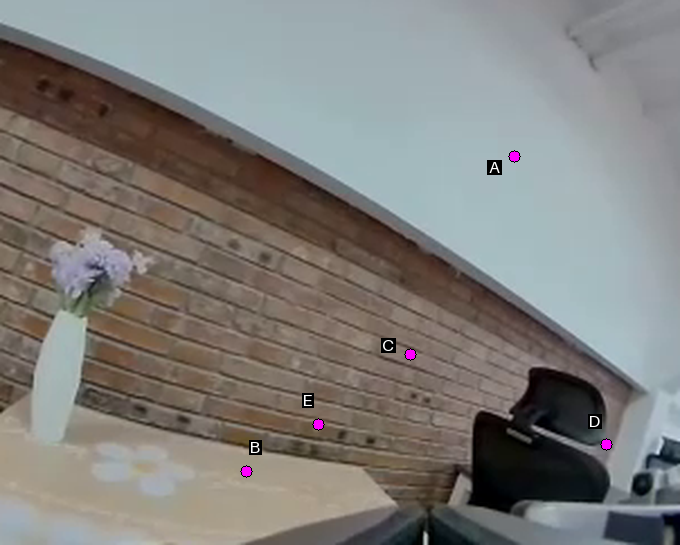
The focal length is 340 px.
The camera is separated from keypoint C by 1081 mm.
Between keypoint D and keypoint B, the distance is 2362 mm.
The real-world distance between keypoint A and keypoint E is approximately 1131 mm.
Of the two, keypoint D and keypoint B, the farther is keypoint D.
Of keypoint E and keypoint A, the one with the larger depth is keypoint A.
